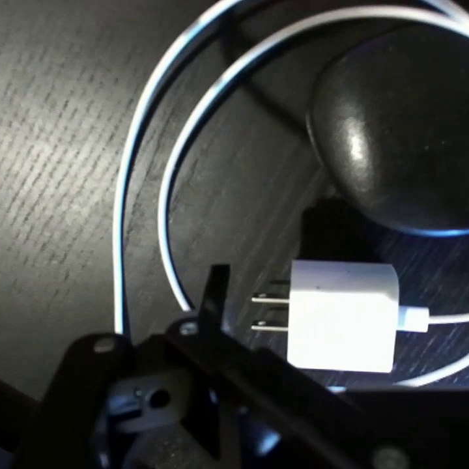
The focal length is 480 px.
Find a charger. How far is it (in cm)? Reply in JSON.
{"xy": [348, 316], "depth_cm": 17.9}
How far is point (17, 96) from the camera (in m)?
0.20
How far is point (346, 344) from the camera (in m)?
0.18
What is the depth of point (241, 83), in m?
0.19
